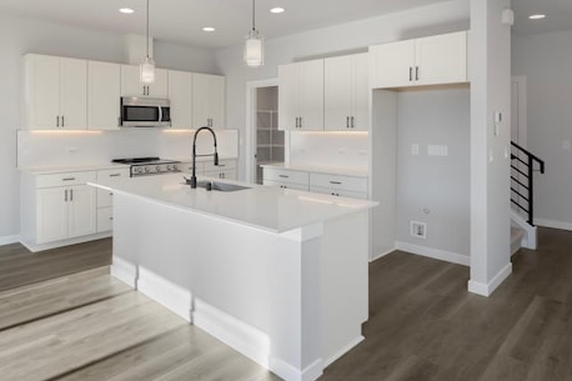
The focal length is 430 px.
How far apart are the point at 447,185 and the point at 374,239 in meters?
0.98

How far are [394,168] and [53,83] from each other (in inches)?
163

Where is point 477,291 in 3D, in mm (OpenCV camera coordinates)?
(1638, 865, 3929)

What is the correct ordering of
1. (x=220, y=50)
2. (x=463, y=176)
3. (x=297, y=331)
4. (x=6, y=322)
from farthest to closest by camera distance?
(x=220, y=50) → (x=463, y=176) → (x=6, y=322) → (x=297, y=331)

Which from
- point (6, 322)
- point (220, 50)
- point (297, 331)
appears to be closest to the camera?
point (297, 331)

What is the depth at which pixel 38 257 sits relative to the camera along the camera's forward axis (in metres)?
4.57

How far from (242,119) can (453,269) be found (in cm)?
378

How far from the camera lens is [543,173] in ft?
20.6

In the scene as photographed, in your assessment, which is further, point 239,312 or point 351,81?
point 351,81

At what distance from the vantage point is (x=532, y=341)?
10.2ft

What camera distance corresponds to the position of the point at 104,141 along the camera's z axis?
5.77 m

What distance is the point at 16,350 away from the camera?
2696 mm

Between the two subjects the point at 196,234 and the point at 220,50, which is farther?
the point at 220,50

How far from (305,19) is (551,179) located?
4.28 metres

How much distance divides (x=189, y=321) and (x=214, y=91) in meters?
4.45

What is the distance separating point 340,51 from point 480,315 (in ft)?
11.3

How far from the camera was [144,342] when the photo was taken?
9.43 ft

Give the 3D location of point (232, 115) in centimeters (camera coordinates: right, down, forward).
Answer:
(-88, -123, 696)

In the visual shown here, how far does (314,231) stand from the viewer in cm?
243

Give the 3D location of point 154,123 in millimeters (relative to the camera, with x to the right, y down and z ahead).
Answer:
(-1879, -960, 5965)

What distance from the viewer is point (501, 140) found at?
4155 mm

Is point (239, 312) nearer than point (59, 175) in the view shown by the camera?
Yes

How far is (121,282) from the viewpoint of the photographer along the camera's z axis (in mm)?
3933
